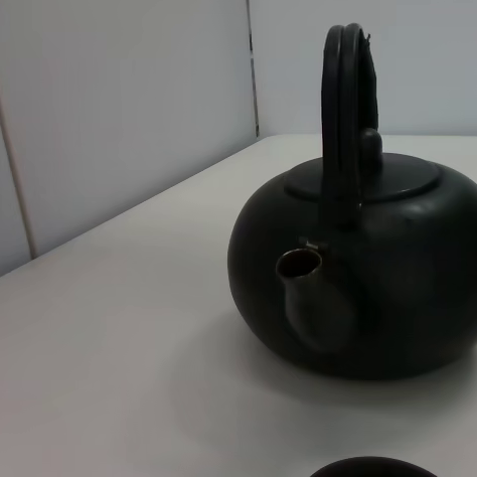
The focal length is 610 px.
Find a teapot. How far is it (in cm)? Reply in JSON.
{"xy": [396, 286], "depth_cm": 24.0}
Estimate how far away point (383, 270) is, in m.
0.240
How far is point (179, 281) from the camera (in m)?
0.400
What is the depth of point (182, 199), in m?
0.566
